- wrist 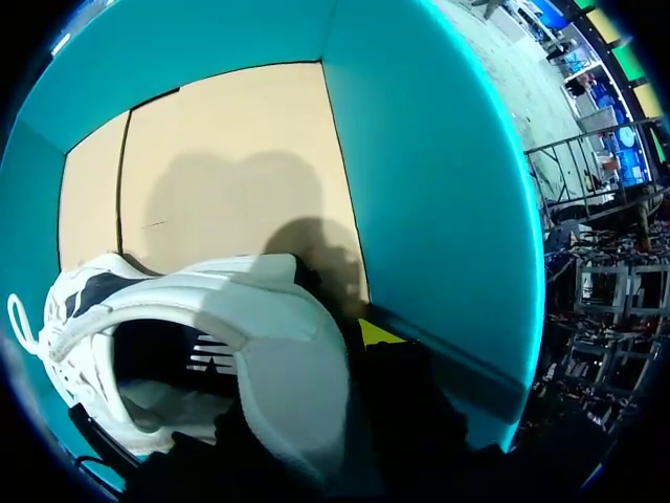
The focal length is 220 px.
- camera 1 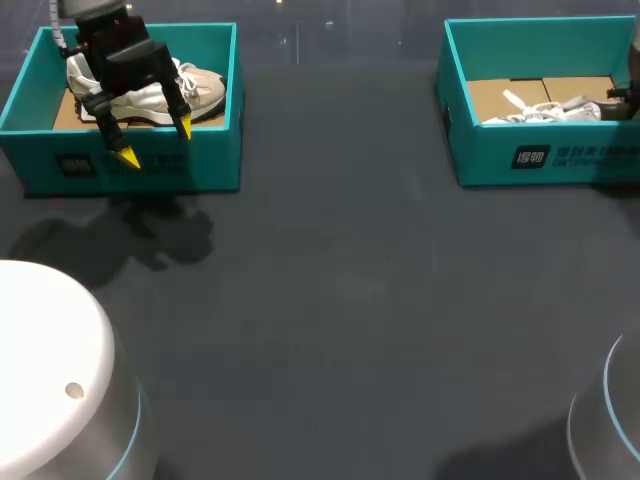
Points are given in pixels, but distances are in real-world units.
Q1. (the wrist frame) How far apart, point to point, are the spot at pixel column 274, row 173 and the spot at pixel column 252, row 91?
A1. around 8.7 centimetres

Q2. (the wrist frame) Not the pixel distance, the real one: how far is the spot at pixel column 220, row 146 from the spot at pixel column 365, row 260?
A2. around 14.6 centimetres

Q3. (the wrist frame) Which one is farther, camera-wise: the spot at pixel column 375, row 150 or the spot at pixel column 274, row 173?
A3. the spot at pixel column 274, row 173

